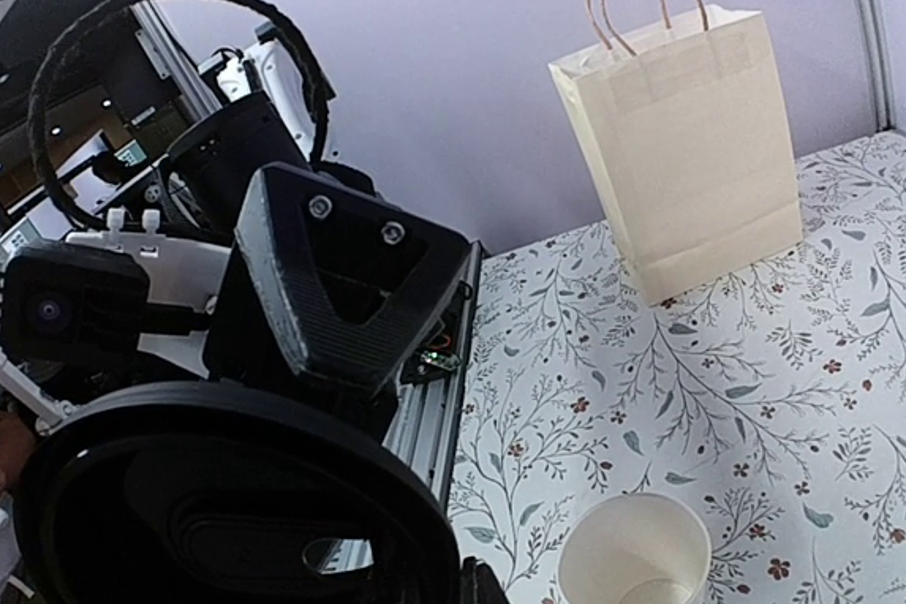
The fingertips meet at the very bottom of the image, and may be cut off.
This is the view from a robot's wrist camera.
- What is the Euclidean distance from the gripper fingertips to the cup, in centimeters?
- 28.2 cm
